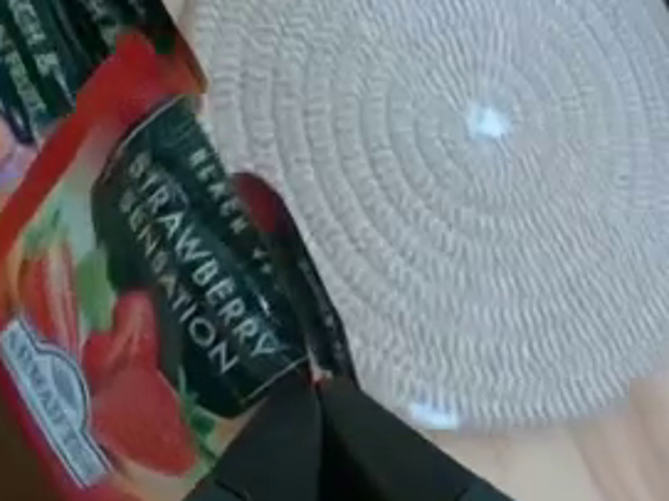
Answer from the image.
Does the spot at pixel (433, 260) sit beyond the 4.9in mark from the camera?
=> yes
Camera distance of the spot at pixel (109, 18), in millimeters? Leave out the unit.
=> 151
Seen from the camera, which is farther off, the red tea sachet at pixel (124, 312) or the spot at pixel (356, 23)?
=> spot at pixel (356, 23)
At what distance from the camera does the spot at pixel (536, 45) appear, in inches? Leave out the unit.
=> 11.0
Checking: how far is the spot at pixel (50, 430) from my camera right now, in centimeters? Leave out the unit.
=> 13.5
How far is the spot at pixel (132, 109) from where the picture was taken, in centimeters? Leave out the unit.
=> 13.8
